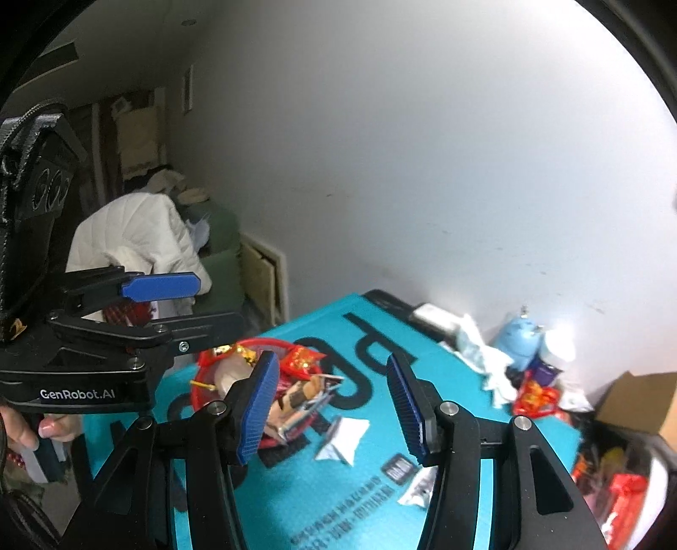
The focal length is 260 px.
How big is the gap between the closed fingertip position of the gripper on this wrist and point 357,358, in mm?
319

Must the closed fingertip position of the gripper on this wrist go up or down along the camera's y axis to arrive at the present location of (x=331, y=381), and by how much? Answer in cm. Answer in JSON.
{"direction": "down", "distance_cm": 6.8}

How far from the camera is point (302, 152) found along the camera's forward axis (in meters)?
0.700

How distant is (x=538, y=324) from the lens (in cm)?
37.6

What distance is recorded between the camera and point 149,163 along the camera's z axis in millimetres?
2069

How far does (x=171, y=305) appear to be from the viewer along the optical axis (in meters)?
0.685

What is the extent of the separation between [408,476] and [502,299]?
35.6cm

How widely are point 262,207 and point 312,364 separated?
2.688 feet

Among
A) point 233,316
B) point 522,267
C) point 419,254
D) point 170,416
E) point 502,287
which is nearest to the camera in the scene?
point 233,316

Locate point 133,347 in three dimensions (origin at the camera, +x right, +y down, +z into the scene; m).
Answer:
(-0.079, 0.023, 0.079)

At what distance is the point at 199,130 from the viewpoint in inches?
50.98

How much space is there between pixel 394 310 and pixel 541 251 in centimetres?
33.3

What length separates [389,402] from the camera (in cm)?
36.1

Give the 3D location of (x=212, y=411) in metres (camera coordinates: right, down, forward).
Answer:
(-0.040, 0.040, 0.073)

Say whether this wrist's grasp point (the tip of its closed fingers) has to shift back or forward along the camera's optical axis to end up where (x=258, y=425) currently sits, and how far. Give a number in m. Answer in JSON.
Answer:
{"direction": "back", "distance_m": 0.047}

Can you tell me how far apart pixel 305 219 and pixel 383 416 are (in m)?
0.627

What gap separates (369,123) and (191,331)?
1.900 ft

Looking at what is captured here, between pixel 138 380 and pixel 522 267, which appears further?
pixel 522 267

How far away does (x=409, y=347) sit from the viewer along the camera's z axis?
460 mm

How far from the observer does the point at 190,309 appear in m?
0.764

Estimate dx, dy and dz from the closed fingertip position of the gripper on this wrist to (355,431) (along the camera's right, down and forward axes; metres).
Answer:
(0.026, 0.141, 0.161)

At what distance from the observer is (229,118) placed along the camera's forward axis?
958 millimetres

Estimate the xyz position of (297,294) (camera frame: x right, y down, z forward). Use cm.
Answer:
(-13.7, 2.0, 98.9)

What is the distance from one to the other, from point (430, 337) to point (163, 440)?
0.486 m

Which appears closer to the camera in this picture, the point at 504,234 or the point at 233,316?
the point at 233,316

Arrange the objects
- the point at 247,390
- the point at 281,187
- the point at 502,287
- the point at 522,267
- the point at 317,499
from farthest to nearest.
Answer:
the point at 281,187 > the point at 502,287 > the point at 522,267 > the point at 317,499 > the point at 247,390

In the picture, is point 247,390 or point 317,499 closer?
point 247,390
